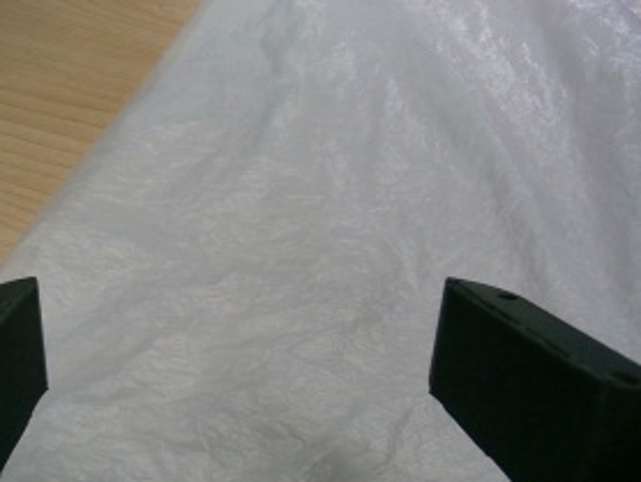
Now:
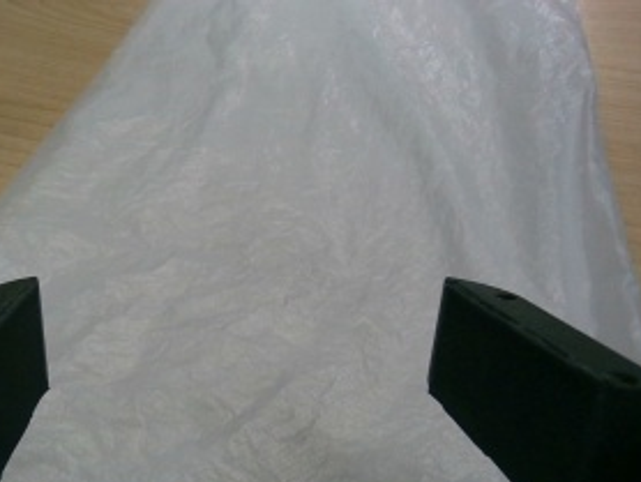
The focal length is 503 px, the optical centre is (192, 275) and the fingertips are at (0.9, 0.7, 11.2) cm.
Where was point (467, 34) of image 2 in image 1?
[538, 50]
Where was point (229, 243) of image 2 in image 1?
[293, 259]
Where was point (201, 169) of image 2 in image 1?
[262, 179]
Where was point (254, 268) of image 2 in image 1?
[321, 288]
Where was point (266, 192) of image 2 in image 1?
[331, 207]
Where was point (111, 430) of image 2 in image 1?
[171, 452]
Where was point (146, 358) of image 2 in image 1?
[206, 377]
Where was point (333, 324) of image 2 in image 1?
[406, 351]
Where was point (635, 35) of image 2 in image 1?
out of view
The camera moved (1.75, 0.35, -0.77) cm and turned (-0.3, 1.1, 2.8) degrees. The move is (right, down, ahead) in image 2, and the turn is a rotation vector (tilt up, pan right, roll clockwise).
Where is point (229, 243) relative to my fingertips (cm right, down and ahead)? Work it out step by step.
In image 1: (293, 259)
Lens distortion: small
Corrected for the turn = (293, 259) rotated by (0.3, -1.1, -2.8) degrees = (282, 252)
Parallax in x = 282 − 229 = 53 px
Pixels from centre = 282 − 192 = 90 px
Depth = (focal length × move right − pixels from centre × move ahead) ÷ parallax = (503 × 1.75 − 90 × (-0.77)) ÷ 53 = (880.25 − (-69.3)) ÷ 53 = 949.55 ÷ 53 = 17.9 cm
Right of the camera = (x − centre x) × depth ÷ focal length = (229 − 192) × 17.9 ÷ 503 = 1.3 cm
Down from the camera = (y − centre y) × depth ÷ focal length = (243 − 275) × 17.9 ÷ 503 = -1.1 cm
Offset = (right, down, depth) − fingertips = (1.3, -1.1, 17.9) − (0.9, 0.7, 11.2) = (0.4, -1.8, 6.7) cm
Between the fingers? no
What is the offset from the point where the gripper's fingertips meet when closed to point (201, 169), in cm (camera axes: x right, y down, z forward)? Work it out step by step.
In image 1: (262, 179)
Lens distortion: small
Corrected for the turn = (262, 179) rotated by (0.3, -1.1, -2.8) degrees = (247, 173)
Parallax in x = 247 − 201 = 46 px
Pixels from centre = 247 − 192 = 55 px
Depth = (focal length × move right − pixels from centre × move ahead) ÷ parallax = (503 × 1.75 − 55 × (-0.77)) ÷ 46 = (880.25 − (-42.35)) ÷ 46 = 922.6 ÷ 46 = 20.1 cm
Right of the camera = (x − centre x) × depth ÷ focal length = (201 − 192) × 20.1 ÷ 503 = 0.4 cm
Down from the camera = (y − centre y) × depth ÷ focal length = (169 − 275) × 20.1 ÷ 503 = -4.2 cm
Offset = (right, down, depth) − fingertips = (0.4, -4.2, 20.1) − (0.9, 0.7, 11.2) = (-0.5, -4.9, 8.9) cm
Between the fingers? no
